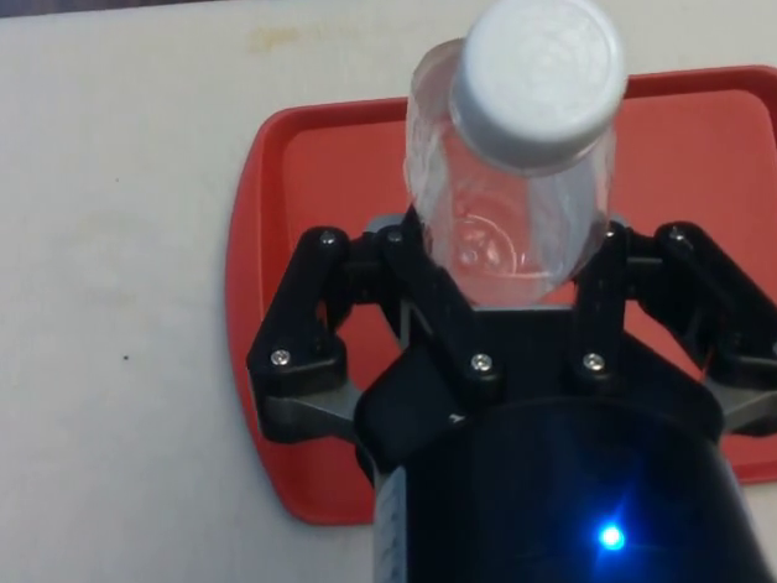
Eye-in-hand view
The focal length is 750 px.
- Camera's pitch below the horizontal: 78 degrees
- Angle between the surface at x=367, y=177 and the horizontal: 0 degrees
